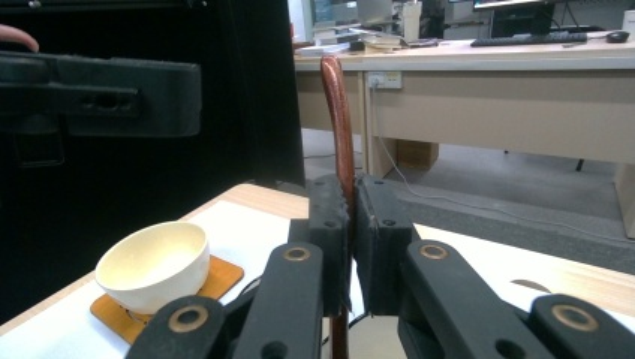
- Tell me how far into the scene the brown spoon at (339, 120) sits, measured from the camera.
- 3.3 in.
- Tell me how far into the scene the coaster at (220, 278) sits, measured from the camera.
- 16.2 in.
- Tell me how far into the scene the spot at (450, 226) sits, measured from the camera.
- 60.8 in.
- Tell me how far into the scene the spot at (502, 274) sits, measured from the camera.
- 15.6 in.
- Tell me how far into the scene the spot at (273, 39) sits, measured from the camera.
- 55.2 in.
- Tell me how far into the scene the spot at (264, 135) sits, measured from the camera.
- 65.4 in.
